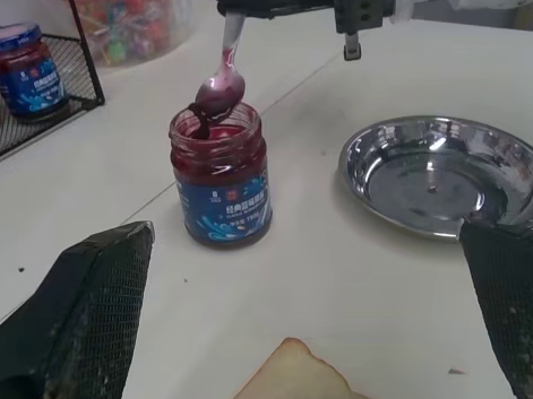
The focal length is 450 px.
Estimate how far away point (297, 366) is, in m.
0.204
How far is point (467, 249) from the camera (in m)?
0.096
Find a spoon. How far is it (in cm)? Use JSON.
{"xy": [221, 93], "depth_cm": 25.5}
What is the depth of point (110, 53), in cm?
53.5
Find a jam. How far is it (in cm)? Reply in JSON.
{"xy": [221, 170], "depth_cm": 24.5}
